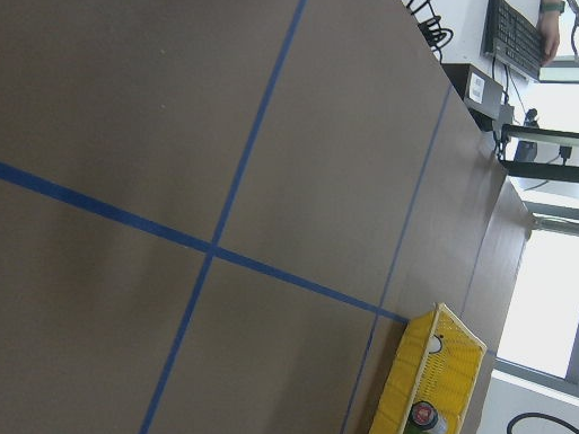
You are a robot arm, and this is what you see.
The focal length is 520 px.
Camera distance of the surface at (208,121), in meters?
Around 0.462 m.

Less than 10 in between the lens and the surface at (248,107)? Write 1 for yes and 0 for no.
0

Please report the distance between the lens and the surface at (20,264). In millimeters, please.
Around 358 mm.

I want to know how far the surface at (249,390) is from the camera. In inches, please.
Around 23.0 in.

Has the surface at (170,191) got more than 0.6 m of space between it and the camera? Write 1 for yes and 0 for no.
0

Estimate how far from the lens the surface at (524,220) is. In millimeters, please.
Around 1375 mm.

